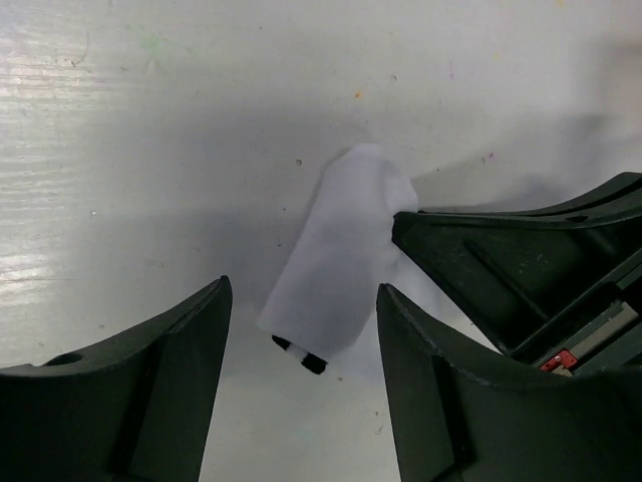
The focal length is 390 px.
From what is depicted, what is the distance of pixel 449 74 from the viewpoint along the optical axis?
0.205 meters

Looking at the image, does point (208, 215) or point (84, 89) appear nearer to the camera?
point (84, 89)

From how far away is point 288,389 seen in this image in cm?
21.4

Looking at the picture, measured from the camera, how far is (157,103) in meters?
0.153

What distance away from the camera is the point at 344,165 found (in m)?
0.193

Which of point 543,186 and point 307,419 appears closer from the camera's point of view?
point 307,419

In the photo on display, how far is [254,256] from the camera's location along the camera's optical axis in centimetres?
18.6

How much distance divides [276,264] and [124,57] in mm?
106

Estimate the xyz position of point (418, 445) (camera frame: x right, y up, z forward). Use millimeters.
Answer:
(23, -46, 89)

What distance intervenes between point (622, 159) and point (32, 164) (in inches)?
14.23

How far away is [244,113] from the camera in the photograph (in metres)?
0.167

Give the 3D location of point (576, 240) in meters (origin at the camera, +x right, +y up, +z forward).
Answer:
(0.111, 0.001, 0.167)

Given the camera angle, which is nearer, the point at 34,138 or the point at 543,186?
the point at 34,138

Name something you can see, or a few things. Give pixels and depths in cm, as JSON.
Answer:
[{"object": "white sock", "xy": [341, 252], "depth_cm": 20.5}]

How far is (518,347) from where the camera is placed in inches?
6.62

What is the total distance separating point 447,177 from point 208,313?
0.525 ft

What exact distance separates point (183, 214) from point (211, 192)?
0.050 ft

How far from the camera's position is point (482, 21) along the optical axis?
20.6 cm
